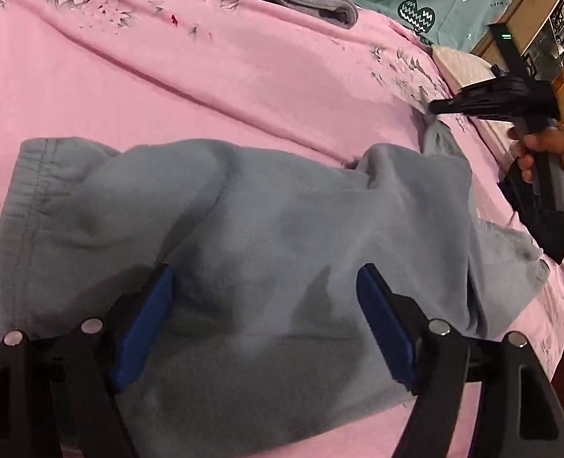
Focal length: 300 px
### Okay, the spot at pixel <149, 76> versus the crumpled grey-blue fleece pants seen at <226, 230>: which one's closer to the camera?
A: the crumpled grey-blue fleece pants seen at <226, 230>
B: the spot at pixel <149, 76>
A

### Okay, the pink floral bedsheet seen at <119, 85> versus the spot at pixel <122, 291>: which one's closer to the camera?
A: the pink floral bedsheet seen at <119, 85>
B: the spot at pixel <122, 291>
B

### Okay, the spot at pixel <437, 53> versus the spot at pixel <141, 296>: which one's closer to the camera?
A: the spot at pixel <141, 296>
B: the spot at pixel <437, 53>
A

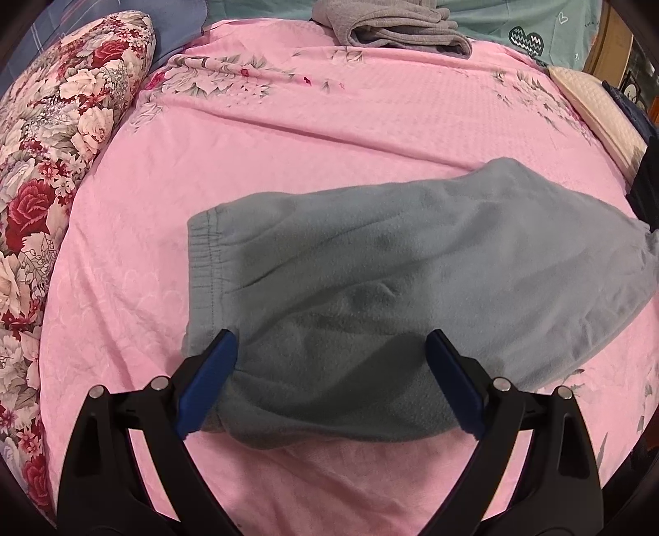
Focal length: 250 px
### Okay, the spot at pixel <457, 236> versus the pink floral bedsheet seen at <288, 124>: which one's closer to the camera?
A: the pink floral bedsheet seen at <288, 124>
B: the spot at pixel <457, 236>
B

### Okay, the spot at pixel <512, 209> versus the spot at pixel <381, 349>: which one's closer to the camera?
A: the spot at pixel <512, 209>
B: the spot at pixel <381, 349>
B

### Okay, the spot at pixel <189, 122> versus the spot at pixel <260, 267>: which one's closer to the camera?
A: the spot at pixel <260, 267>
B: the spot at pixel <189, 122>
A

